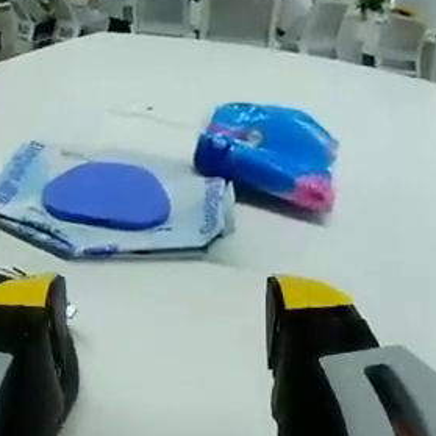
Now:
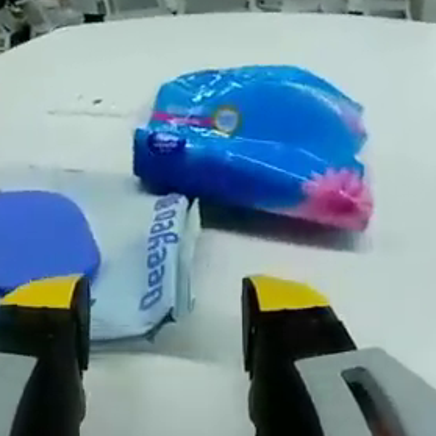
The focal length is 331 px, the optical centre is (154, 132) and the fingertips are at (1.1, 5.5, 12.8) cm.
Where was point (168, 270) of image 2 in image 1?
[218, 214]
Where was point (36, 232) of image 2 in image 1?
[127, 189]
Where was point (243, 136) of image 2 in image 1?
[264, 148]
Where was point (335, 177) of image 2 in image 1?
[314, 178]
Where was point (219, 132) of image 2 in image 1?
[250, 143]
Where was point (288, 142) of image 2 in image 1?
[290, 155]
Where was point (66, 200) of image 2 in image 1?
[147, 172]
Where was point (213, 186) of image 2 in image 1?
[242, 175]
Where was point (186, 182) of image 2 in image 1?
[226, 171]
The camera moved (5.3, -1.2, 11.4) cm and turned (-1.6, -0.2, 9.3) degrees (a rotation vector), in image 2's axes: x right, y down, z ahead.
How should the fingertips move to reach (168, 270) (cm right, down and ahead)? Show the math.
In image 1: (218, 214)
Lens distortion: significant, but it mostly cancels in the depth
Without the rotation = (218, 214) rotated by (1.6, 0.2, -9.3) degrees = (230, 193)
Parallax in y = 193 - 270 = -77 px
Pixels from centre = 193 - 132 = 61 px
Depth = (focal length * move down - pixels from centre * move ahead) / parallax = (331 * (-1.2) - 61 * 11.4) / (-77) = (-397.2 - 695.4) / (-77) = -1092.6 / (-77) = 14.2 cm
Right of the camera ≈ 0.6 cm
Down from the camera ≈ 6.3 cm
From the fingertips = (right, down, depth) - fingertips = (0.6, 6.3, 14.2) - (1.1, 5.5, 12.8) = (-0.5, 0.8, 1.4) cm
Between the fingers? maybe
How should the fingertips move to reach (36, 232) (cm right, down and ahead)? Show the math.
In image 1: (127, 189)
Lens distortion: too large to triangulate
Depth ≈ 17.5 cm
Right of the camera ≈ -6.8 cm
Down from the camera ≈ 5.7 cm
From the fingertips = (right, down, depth) - fingertips = (-6.8, 5.7, 17.5) - (1.1, 5.5, 12.8) = (-7.9, 0.2, 4.7) cm
Between the fingers? no
